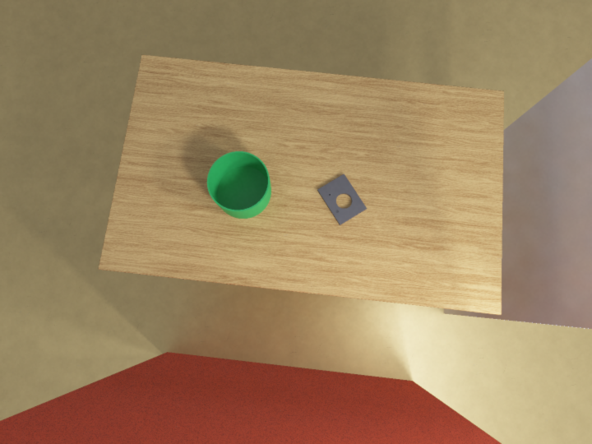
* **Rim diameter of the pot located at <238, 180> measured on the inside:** 13.3 cm
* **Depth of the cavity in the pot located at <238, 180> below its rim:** 9.0 cm
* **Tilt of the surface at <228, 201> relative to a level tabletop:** 0°
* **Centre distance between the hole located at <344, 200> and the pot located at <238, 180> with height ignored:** 24.6 cm
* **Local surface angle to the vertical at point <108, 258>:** 90°
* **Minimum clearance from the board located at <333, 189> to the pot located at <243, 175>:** 11.2 cm
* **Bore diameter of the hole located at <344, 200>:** 3.9 cm
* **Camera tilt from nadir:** 11°
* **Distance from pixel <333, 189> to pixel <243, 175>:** 22.3 cm
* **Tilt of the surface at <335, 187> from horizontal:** 0°
